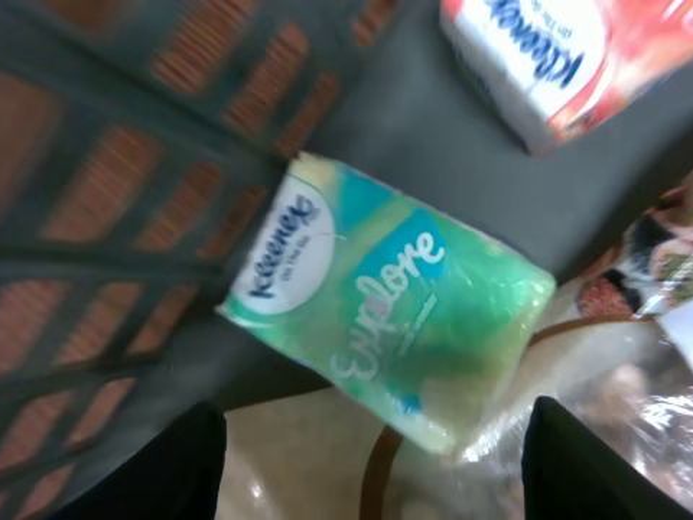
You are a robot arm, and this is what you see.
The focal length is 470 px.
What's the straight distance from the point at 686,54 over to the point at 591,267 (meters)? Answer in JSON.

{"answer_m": 0.055}

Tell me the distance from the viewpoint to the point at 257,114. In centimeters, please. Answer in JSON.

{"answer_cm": 11.2}

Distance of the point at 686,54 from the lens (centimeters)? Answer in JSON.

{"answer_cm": 10.7}

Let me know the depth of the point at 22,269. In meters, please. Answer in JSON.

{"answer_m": 0.088}

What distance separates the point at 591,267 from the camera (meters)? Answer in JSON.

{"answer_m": 0.123}

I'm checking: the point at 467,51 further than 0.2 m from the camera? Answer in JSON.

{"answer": false}

